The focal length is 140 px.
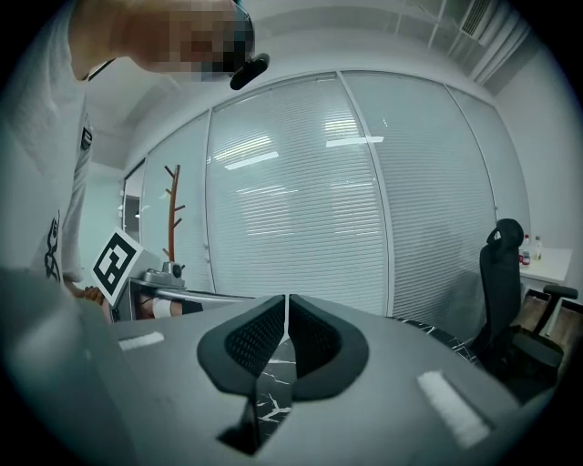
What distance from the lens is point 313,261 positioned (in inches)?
29.53

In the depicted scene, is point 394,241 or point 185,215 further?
point 185,215

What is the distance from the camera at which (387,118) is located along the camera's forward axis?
2.117 ft

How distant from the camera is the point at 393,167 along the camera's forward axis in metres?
0.649

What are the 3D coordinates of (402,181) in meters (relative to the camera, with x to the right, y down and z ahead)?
(0.633, -0.278, 0.636)

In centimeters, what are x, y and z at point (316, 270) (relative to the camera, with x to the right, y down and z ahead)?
(14.2, 22.7, 74.5)

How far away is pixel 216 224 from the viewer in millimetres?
921

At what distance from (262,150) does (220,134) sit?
495mm

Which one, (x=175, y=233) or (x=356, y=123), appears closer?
(x=356, y=123)

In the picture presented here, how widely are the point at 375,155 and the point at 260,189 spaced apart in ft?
2.410

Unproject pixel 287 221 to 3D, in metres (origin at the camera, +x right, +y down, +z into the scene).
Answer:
(-0.022, -0.051, 0.794)

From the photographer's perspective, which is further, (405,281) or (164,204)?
(164,204)

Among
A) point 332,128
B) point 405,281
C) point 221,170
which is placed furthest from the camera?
point 221,170

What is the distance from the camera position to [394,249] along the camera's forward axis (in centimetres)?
64.1

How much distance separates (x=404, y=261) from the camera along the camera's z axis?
0.622 m

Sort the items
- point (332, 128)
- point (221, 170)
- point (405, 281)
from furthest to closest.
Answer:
point (221, 170) → point (332, 128) → point (405, 281)

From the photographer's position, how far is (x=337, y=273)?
716 mm

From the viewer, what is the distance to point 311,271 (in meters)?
0.752

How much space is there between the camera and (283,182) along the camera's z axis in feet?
2.643

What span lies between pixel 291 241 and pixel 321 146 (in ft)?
1.997

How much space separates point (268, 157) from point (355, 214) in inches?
25.67

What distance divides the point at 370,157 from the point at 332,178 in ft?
0.880

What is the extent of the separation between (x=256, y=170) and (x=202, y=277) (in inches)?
35.85
